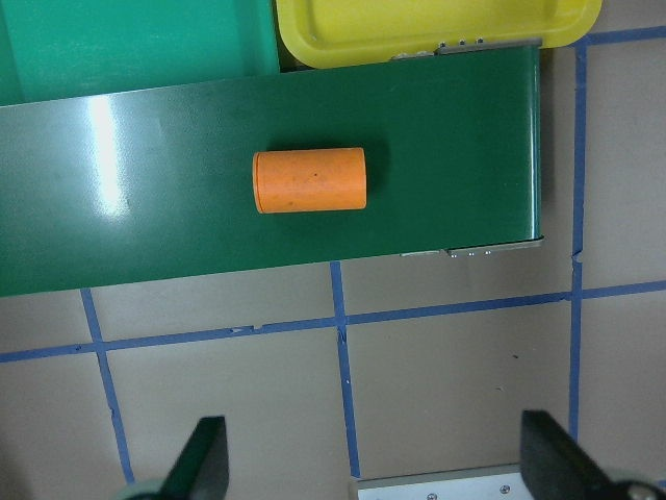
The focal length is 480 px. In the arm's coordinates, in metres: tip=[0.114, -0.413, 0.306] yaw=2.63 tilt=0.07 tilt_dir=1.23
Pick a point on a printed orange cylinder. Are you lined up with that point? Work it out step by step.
Printed orange cylinder: at (306, 179)
Where the gripper would land: (343, 250)
Gap right in the picture ≈ -0.028 m
Gap up in the picture ≈ 0.073 m
Picture right, in the arm's axes = (cos(yaw), sin(yaw)) = (cos(2.63), sin(2.63)) = (-0.872, 0.490)
Picture up, in the arm's axes = (-sin(yaw), cos(yaw)) = (-0.490, -0.872)
Move = gap right · picture right + gap up · picture up = -0.028 · (-0.872, 0.490) + 0.073 · (-0.490, -0.872) = (-0.011, -0.077) m
Goal = tip + move = (0.114, -0.413) + (-0.011, -0.077) = (0.103, -0.490) m
Distance to move = √((-0.011)² + (-0.077)²) = 0.078 m
Lined up (within 0.02 m)? 0.078 ≥ 0.02, so no
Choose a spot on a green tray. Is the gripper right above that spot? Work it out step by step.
Green tray: at (63, 47)
Where the gripper would land: (343, 250)
Gap right in the picture ≈ -0.240 m
Gap up in the picture ≈ 0.188 m
Picture right, in the arm's axes = (cos(yaw), sin(yaw)) = (cos(2.63), sin(2.63)) = (-0.872, 0.490)
Picture up, in the arm's axes = (-sin(yaw), cos(yaw)) = (-0.490, -0.872)
Move = gap right · picture right + gap up · picture up = -0.240 · (-0.872, 0.490) + 0.188 · (-0.490, -0.872) = (0.117, -0.282) m
Goal = tip + move = (0.114, -0.413) + (0.117, -0.282) = (0.231, -0.695) m
Distance to move = √(0.117² + (-0.282)²) = 0.305 m
Lined up (within 0.02 m)? 0.305 ≥ 0.02, so no
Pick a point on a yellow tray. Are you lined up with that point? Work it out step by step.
Yellow tray: at (329, 33)
Where the gripper would land: (343, 250)
Gap right in the picture ≈ -0.009 m
Gap up in the picture ≈ 0.193 m
Picture right, in the arm's axes = (cos(yaw), sin(yaw)) = (cos(2.63), sin(2.63)) = (-0.872, 0.490)
Picture up, in the arm's axes = (-sin(yaw), cos(yaw)) = (-0.490, -0.872)
Move = gap right · picture right + gap up · picture up = -0.009 · (-0.872, 0.490) + 0.193 · (-0.490, -0.872) = (-0.087, -0.173) m
Goal = tip + move = (0.114, -0.413) + (-0.087, -0.173) = (0.027, -0.586) m
Distance to move = √((-0.087)² + (-0.173)²) = 0.194 m
Lined up (within 0.02 m)? 0.194 ≥ 0.02, so no
